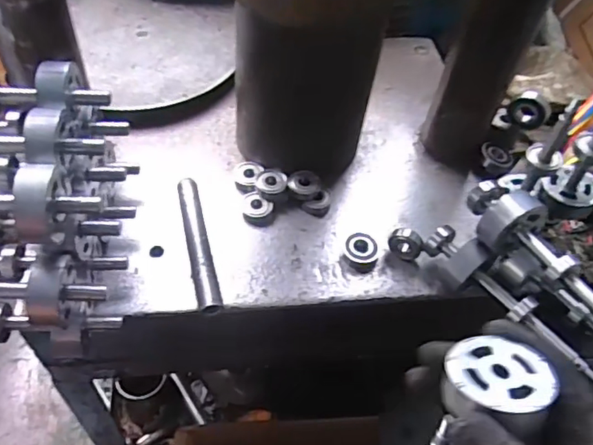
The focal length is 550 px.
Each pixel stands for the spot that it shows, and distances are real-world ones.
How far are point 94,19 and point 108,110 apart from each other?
17.3 cm

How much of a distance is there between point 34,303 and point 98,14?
1.479 feet

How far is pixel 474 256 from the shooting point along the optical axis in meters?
0.46

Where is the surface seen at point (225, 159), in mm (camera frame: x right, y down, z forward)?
(-75, -65, 573)

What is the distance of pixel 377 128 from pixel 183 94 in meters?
0.22

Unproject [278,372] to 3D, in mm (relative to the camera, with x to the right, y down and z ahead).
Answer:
(-27, 225, 824)

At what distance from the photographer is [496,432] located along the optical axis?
0.27 meters

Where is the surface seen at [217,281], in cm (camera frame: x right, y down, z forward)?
(-6.8, 5.1, 47.4)

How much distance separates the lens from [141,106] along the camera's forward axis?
585 mm

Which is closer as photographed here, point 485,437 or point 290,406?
point 485,437

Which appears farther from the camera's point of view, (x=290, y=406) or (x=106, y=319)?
(x=290, y=406)

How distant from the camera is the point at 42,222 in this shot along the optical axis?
334 mm

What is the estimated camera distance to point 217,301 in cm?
45.5

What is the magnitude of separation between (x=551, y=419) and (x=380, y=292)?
0.21 meters

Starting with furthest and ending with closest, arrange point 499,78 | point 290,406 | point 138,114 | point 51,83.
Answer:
point 290,406, point 138,114, point 499,78, point 51,83

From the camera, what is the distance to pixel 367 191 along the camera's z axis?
0.56 metres

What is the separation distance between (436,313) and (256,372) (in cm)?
27.7

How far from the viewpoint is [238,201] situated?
54.0cm

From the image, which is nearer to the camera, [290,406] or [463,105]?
[463,105]

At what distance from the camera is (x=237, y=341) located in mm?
831

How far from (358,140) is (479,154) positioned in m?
0.12

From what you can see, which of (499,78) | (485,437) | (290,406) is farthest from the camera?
(290,406)

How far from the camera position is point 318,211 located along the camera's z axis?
1.752 ft
